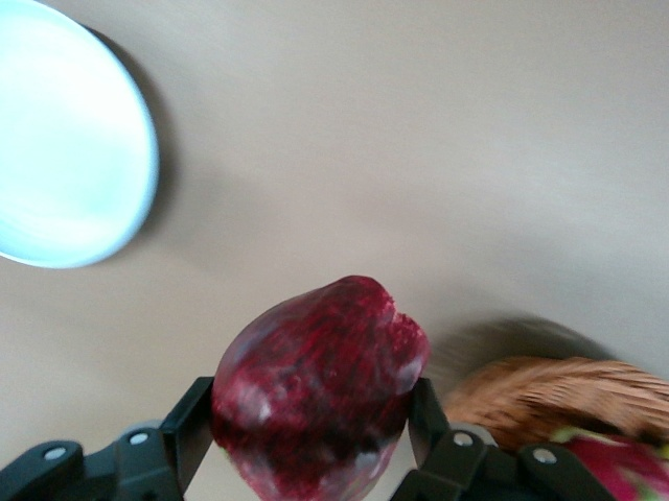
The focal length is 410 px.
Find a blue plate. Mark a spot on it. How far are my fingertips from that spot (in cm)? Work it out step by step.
Where the fingertips would meet: pixel (312, 407), depth ≈ 16.4 cm
Blue plate: pixel (77, 133), depth ≈ 32.0 cm
Ahead = object depth - fingertip depth = 32.0 - 16.4 = 15.6 cm
Right of the fingertips ≈ -19.7 cm
Down from the fingertips ≈ -16.0 cm
Distance = √(ahead² + right² + down²) = √(15.6² + (-19.7)² + (-16.0)²) = 29.8 cm
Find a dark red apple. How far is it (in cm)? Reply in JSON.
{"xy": [315, 381], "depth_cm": 12.2}
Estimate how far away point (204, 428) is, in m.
0.142
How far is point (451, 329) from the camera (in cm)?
36.6
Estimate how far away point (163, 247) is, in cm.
35.4
